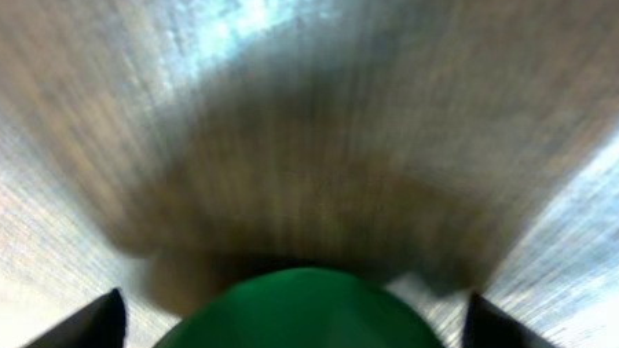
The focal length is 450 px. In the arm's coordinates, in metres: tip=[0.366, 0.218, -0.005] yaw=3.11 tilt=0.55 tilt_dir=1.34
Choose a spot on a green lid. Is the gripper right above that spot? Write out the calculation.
Green lid: at (299, 340)
Spot straight below the gripper: (297, 286)
Gap right in the picture ≈ 0.002 m
Gap up in the picture ≈ 0.031 m, ignoring height (the point only appears below the landing spot because of the viewpoint)
Picture right, in the arm's axes = (cos(yaw), sin(yaw)) = (cos(3.11), sin(3.11)) = (-1.000, 0.032)
Picture up, in the arm's axes = (-sin(yaw), cos(yaw)) = (-0.032, -1.000)
Move = gap right · picture right + gap up · picture up = 0.002 · (-1.000, 0.032) + 0.031 · (-0.032, -1.000) = (-0.003, -0.031) m
Goal = tip + move = (0.366, 0.218) + (-0.003, -0.031) = (0.363, 0.187) m
Length of the move = √((-0.003)² + (-0.031)²) = 0.031 m
Lined up (within 0.02 m)? 0.031 ≥ 0.02, so no
